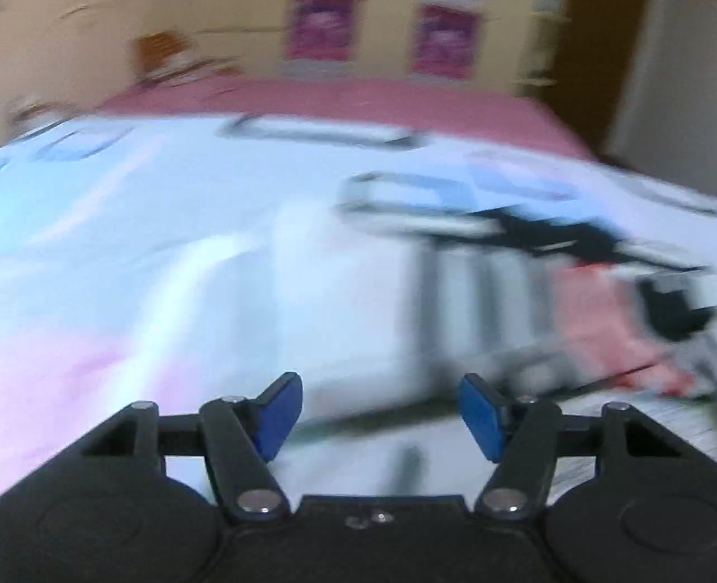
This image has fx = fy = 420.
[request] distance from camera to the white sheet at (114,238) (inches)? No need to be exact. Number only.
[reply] 12
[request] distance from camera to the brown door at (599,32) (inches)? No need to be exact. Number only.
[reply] 94
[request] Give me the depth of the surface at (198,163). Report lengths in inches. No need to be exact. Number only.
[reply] 16
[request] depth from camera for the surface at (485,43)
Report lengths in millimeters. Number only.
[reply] 2219
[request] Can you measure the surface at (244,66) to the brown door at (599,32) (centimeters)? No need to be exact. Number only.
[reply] 269
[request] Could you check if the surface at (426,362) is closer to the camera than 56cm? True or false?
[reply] true
